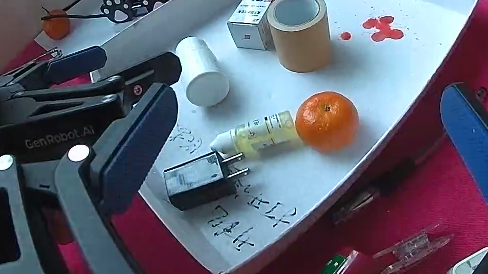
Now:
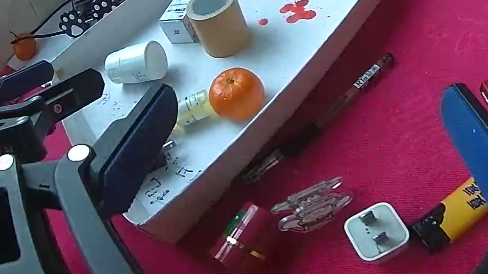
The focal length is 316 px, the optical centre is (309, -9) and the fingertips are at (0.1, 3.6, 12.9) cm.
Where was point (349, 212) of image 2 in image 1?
[455, 257]
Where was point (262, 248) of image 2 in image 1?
out of view
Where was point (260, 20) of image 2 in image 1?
[341, 34]
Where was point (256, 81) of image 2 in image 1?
[352, 108]
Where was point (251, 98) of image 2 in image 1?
[348, 129]
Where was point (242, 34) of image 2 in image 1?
[326, 49]
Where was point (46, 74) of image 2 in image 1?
[99, 60]
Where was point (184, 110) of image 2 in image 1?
[263, 132]
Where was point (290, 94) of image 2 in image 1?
[396, 130]
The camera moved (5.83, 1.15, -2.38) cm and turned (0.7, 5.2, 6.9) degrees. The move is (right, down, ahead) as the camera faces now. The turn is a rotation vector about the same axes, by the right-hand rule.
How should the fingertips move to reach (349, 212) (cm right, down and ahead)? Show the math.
Match in image 1: (455, 257)
Lens distortion: too large to triangulate
Depth ≈ 14.7 cm
Right of the camera ≈ 2.3 cm
Down from the camera ≈ 12.7 cm
Offset = (right, down, depth) − fingertips = (2.3, 12.7, 14.7) − (0.1, 3.6, 12.9) = (2.2, 9.1, 1.8) cm
If I closed now, would that point be between the fingertips? no
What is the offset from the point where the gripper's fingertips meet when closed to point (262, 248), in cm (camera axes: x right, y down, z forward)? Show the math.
Match in image 1: out of view, so can't triangulate
Depth ≈ 12.1 cm
Right of the camera ≈ -2.4 cm
Down from the camera ≈ 13.2 cm
Offset = (right, down, depth) − fingertips = (-2.4, 13.2, 12.1) − (0.1, 3.6, 12.9) = (-2.5, 9.6, -0.8) cm
If I closed now, would that point be between the fingertips? no
